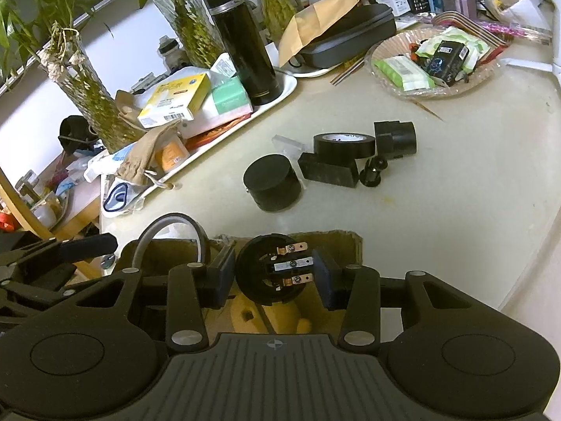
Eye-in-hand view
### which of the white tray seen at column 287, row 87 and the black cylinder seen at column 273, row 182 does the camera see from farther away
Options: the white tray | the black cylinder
the white tray

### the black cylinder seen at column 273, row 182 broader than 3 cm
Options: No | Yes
Yes

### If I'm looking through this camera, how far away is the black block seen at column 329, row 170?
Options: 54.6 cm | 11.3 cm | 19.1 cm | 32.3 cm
32.3 cm

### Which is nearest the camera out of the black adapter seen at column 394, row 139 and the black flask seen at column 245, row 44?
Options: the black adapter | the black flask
the black adapter

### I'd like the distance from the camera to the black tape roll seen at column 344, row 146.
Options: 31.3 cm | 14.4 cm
31.3 cm

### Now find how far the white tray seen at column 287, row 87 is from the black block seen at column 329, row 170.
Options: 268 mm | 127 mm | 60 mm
268 mm

